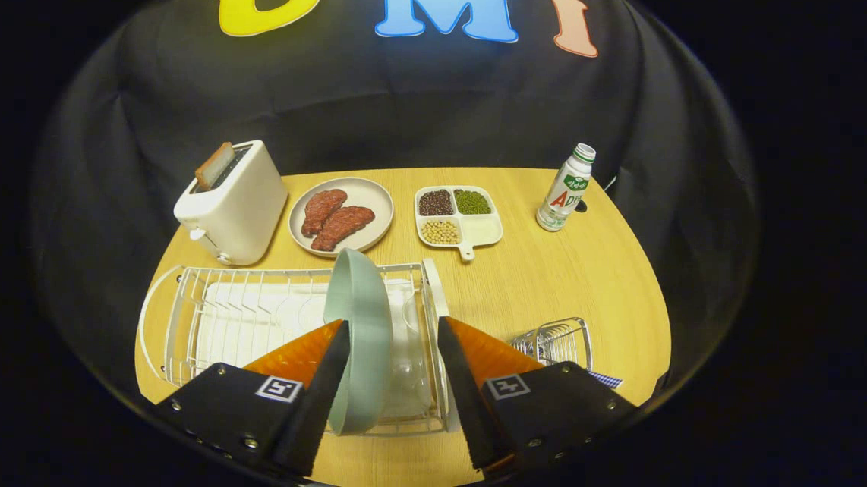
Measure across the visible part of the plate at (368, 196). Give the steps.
True span ≈ 20.5 cm
Edges: (289, 228), (392, 205)
Apparent span = √((392 − 289)² + (228 − 205)²) = 106 px
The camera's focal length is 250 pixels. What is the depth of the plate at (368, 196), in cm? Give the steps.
Distance from the camera = focal length × true span ÷ apparent span = 250 × 20.5 ÷ 106 = 48.3 cm
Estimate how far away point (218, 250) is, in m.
0.346
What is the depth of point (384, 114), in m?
0.556
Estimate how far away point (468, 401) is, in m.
0.063
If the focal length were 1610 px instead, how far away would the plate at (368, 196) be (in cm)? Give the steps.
Distance from the camera = focal length × true span ÷ apparent span = 1610 × 20.5 ÷ 106 = 311.4 cm
